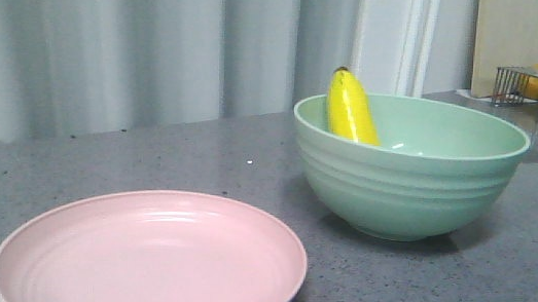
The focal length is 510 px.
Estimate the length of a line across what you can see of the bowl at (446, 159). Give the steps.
True size ~ 16.0 cm
Opposite edges: (302, 158), (509, 179)
Apparent size = sqrt((509 - 302)**2 + (179 - 158)**2) = 208 px
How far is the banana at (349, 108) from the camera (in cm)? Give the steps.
True size ~ 3.9 cm
Opposite edges: (327, 114), (368, 103)
Apparent size = sqrt((368 - 327)**2 + (114 - 103)**2) = 42 px
Distance from the camera = focal length * true size / apparent size = 510 * 3.9 / 42 = 47.4 cm
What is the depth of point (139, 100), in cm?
67.0
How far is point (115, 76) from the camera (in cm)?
62.7
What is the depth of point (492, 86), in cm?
104.9
